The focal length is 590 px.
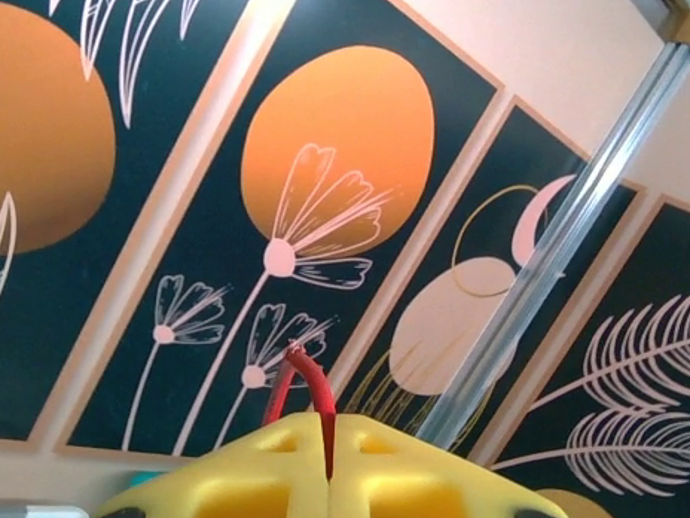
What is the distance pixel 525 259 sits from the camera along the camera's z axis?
3.119 ft

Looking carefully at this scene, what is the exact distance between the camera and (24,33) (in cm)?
46.5

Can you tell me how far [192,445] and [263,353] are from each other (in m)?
0.15

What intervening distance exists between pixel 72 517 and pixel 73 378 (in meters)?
0.15

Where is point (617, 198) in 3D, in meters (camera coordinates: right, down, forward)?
(0.415, -0.092, 0.909)

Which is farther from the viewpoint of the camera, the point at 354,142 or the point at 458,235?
the point at 458,235

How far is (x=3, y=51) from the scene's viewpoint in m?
0.46

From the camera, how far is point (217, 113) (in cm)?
58.3

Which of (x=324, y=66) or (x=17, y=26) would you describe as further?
(x=324, y=66)

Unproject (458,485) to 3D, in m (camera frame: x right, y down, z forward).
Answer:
(0.013, 0.027, 0.072)

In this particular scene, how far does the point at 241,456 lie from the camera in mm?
77

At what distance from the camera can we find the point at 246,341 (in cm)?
73.3

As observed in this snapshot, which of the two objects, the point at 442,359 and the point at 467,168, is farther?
the point at 442,359

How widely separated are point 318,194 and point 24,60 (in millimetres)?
336

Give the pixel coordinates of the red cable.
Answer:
(314, 384)

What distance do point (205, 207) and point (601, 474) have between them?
64.2 centimetres

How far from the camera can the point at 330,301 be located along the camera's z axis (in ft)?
2.54

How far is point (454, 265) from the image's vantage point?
0.87 m
